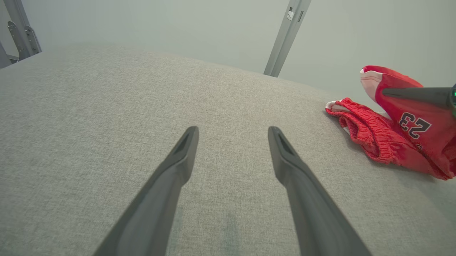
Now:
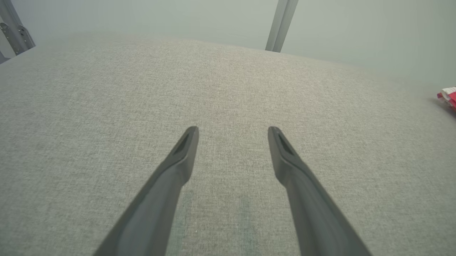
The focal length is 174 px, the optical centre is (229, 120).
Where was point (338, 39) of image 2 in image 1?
[335, 67]
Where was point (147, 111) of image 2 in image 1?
[143, 132]
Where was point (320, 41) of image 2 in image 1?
[318, 67]
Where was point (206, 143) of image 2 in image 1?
[197, 170]
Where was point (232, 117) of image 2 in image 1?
[225, 144]
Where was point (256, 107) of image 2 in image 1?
[249, 136]
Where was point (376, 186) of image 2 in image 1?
[359, 225]
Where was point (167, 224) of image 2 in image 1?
on the gripper
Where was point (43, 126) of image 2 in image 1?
[39, 140]
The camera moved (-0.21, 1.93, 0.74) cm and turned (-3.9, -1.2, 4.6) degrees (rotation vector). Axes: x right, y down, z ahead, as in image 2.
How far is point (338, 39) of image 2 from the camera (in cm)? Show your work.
In image 1: (335, 67)
Lens distortion: small
Corrected for the turn = (335, 67) rotated by (3.9, 1.2, -4.6) degrees = (338, 44)
Parallax in y = 44 - 39 = 5 px, too small to triangulate
Estimated depth ≈ 67.4 cm
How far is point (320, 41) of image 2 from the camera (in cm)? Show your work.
In image 1: (318, 67)
Lens distortion: small
Corrected for the turn = (318, 67) rotated by (3.9, 1.2, -4.6) degrees = (320, 46)
Parallax in y = 46 - 41 = 5 px, too small to triangulate
Estimated depth ≈ 68.4 cm
